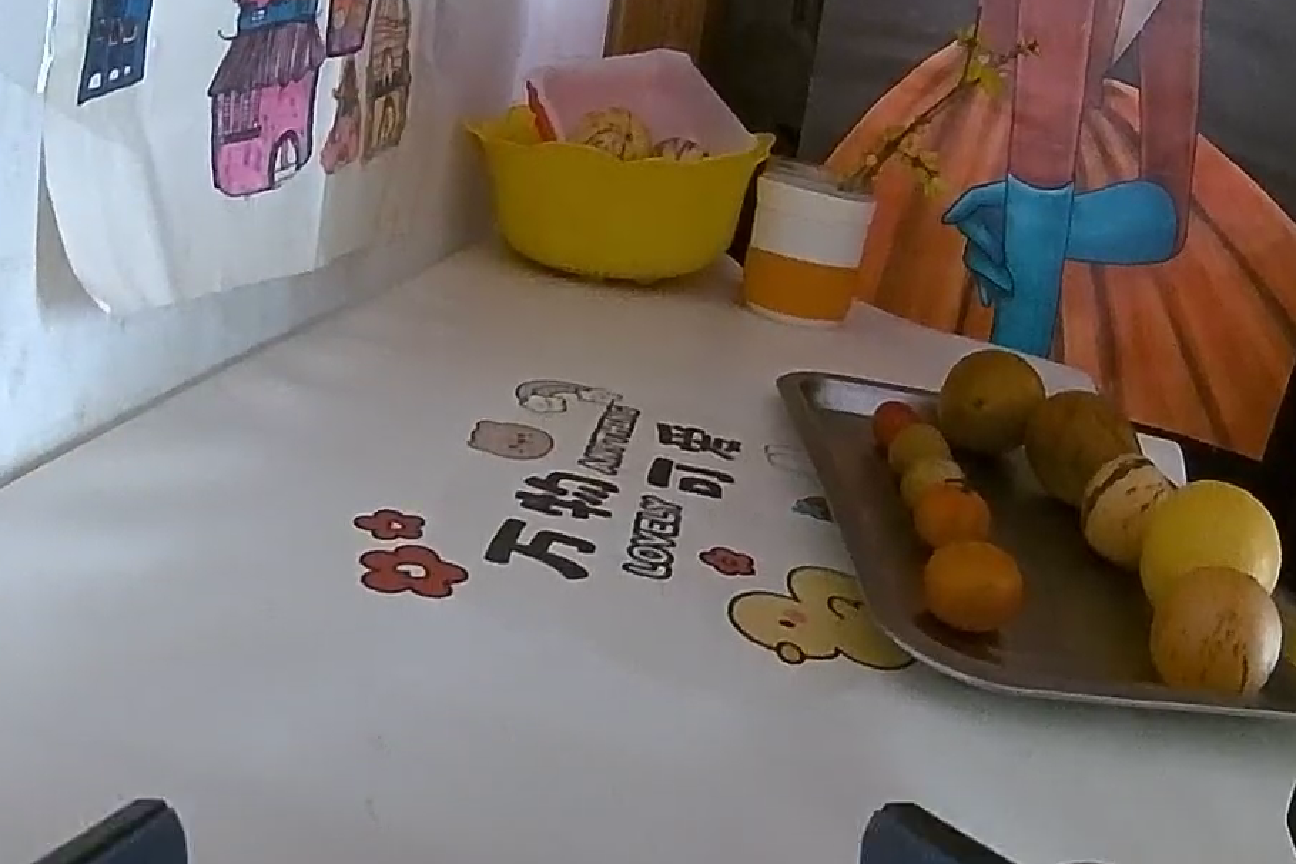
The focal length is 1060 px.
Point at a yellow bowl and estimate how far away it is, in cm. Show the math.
Pixel: (582, 211)
Edges: (492, 184), (739, 215)
Size in the image = sqrt((739 - 492)^2 + (215 - 184)^2) = 249 px
Physical size ≈ 16.8 cm
Depth = focal length * physical size / size in the image = 1060 * 16.8 / 249 = 71.5 cm
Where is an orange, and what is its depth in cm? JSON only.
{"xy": [970, 578], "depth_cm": 31.2}
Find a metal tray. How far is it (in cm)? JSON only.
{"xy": [1081, 636], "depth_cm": 33.0}
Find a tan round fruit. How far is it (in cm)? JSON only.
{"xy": [1215, 636], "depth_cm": 27.6}
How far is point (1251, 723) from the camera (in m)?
0.286
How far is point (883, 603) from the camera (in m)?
0.300
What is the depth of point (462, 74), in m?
0.677
